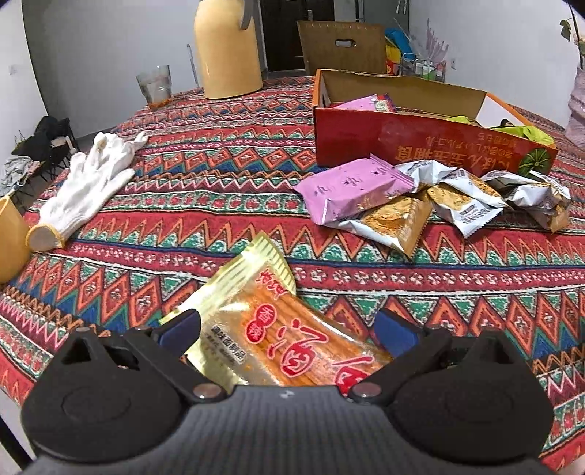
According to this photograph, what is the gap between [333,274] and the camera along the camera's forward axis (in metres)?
0.193

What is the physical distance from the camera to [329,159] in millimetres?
284

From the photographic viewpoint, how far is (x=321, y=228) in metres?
0.225

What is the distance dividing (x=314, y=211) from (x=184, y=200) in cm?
14.0

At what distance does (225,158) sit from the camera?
0.319 meters

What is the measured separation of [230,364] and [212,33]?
59.1cm

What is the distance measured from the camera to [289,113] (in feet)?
1.388

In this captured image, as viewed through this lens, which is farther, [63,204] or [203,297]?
[63,204]

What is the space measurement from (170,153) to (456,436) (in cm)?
42.0

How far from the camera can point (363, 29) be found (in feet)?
2.948

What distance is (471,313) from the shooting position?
0.515 ft

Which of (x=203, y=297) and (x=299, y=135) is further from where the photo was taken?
(x=299, y=135)

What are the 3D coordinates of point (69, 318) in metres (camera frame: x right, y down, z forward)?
(-0.189, 0.065, 0.174)

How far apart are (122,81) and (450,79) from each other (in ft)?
10.720

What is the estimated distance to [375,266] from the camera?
19.5cm

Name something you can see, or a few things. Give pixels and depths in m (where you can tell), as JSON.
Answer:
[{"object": "white glove", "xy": [87, 186], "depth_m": 0.298}, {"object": "yellow thermos", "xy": [226, 51], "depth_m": 0.457}, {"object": "gold-and-orange snack packet", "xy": [278, 329]}, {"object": "red cardboard box", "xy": [420, 140], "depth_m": 0.245}, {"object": "yellow cup", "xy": [9, 241]}, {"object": "pink packet", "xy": [351, 190], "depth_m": 0.213}]

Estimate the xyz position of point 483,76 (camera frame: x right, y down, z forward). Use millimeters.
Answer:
(1110, -954, 1030)

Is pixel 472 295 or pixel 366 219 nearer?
pixel 472 295
